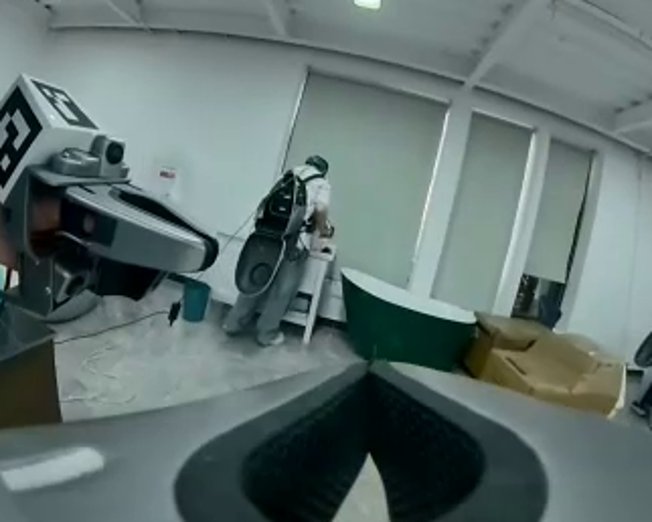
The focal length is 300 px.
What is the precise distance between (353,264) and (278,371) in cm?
140.3

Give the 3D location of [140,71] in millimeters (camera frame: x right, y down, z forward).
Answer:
(-2301, -2155, 3004)

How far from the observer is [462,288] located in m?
3.070

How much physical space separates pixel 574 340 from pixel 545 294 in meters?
1.256

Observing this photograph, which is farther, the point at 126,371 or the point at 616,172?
the point at 616,172

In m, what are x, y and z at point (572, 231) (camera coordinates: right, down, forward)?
(2.794, -0.253, 2.828)

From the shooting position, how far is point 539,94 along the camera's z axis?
232.3 centimetres

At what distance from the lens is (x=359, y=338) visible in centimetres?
265.9

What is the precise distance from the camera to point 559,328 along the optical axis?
2921 mm

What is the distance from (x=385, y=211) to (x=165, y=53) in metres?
3.188

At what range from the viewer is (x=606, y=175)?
2.552 metres

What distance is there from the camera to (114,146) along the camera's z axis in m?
0.213

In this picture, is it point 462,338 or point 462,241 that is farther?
point 462,241

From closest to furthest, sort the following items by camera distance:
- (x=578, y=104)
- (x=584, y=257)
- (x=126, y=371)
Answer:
1. (x=126, y=371)
2. (x=578, y=104)
3. (x=584, y=257)

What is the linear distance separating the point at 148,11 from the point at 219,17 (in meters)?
0.985

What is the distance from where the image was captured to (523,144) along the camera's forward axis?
9.069ft

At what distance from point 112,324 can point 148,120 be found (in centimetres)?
230.4

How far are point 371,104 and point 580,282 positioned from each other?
3.087 meters

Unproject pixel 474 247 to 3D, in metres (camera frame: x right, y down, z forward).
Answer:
(1.564, -0.109, 2.994)

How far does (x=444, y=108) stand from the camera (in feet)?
9.351

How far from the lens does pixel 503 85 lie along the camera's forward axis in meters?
2.369

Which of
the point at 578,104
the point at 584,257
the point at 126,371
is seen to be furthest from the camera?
the point at 584,257
